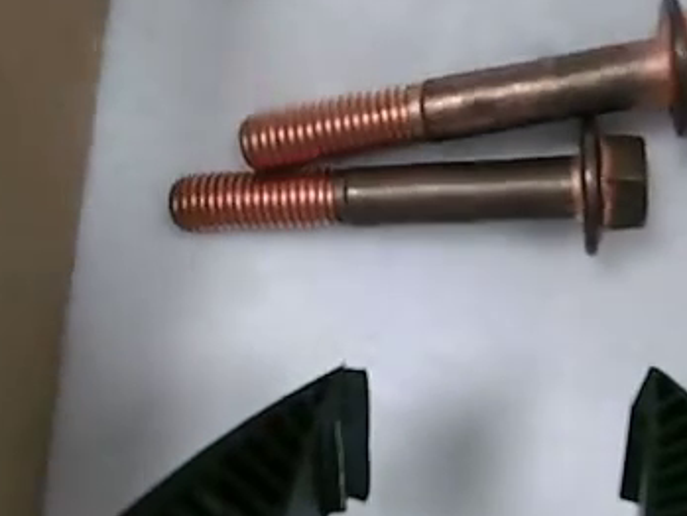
Q1. What's the camera depth reading for point (445, 422) (centimetres)? Format: JSON
A1. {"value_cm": 15.7}

Q2. From this vantage point, how far off is point (416, 64) (centimetres)? Format: JSON
A2. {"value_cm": 13.3}

Q3. camera to point (111, 318) longer than camera to point (434, 103)? Format: JSON
A3. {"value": true}

Q4. Point (398, 107) — depth (centimetres)? Format: JSON
A4. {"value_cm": 12.8}

